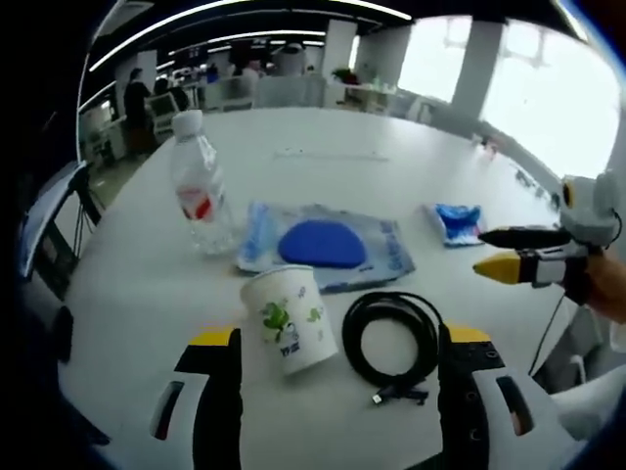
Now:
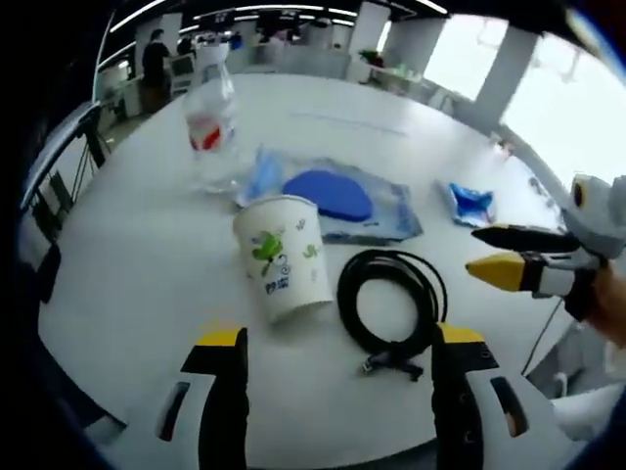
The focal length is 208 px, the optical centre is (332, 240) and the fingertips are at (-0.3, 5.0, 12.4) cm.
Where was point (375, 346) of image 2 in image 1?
[381, 381]
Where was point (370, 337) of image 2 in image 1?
[376, 374]
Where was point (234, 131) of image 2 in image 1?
[223, 196]
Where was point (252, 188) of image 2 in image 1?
[249, 248]
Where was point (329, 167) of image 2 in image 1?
[318, 215]
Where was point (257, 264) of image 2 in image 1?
[270, 332]
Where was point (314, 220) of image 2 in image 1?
[313, 285]
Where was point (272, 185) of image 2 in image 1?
[268, 243]
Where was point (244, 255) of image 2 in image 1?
[254, 321]
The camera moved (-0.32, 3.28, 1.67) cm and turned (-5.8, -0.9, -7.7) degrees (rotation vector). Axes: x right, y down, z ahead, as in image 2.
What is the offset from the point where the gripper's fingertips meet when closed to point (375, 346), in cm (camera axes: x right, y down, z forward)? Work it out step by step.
Same point in image 1: (381, 381)
Lens distortion: too large to triangulate
Depth ≈ 15.5 cm
Right of the camera ≈ 3.5 cm
Down from the camera ≈ 8.8 cm
From the fingertips = (right, down, depth) - fingertips = (3.5, 8.8, 15.5) - (-0.3, 5.0, 12.4) = (3.8, 3.8, 3.1) cm
Would closing now pinch that exact spot? no
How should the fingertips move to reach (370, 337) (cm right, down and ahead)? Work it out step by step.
Same point in image 1: (376, 374)
Lens distortion: too large to triangulate
Depth ≈ 15.9 cm
Right of the camera ≈ 3.1 cm
Down from the camera ≈ 8.1 cm
From the fingertips = (right, down, depth) - fingertips = (3.1, 8.1, 15.9) - (-0.3, 5.0, 12.4) = (3.4, 3.1, 3.5) cm
Would closing now pinch that exact spot? no
